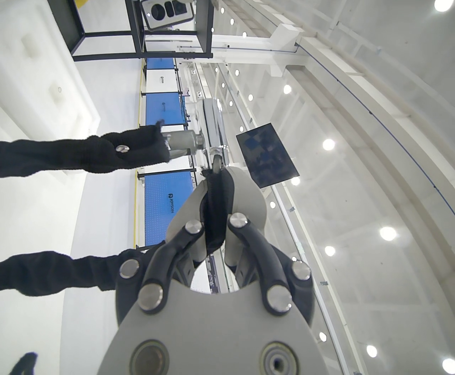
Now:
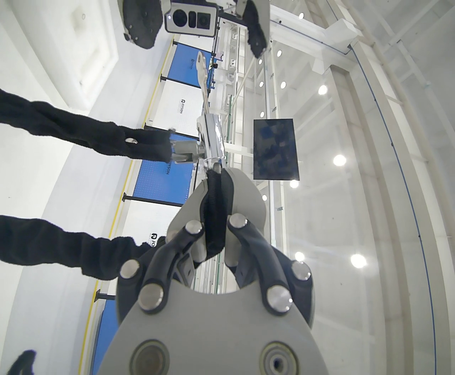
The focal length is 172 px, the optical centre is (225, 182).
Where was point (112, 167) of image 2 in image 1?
[119, 225]
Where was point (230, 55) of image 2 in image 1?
[195, 89]
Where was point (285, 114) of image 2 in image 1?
[262, 122]
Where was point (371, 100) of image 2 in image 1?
[334, 81]
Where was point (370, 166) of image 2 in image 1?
[359, 139]
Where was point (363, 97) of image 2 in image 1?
[326, 82]
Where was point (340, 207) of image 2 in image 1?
[348, 187]
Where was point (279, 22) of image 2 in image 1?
[227, 46]
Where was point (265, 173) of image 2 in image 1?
[265, 180]
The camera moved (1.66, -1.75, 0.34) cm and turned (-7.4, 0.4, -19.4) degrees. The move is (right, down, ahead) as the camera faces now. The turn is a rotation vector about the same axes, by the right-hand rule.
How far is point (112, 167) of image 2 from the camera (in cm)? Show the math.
Same point in image 1: (119, 225)
Lens distortion: small
With the camera's turn undone = (119, 225) rotated by (7.4, -0.4, 19.4) degrees = (114, 165)
Shift in x = 114 - 112 = 2 px, too small to triangulate
Depth by eye ≈ 209.1 cm
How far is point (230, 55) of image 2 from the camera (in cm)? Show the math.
Same point in image 1: (195, 89)
Lens distortion: too large to triangulate
Depth by eye ≈ 566.8 cm
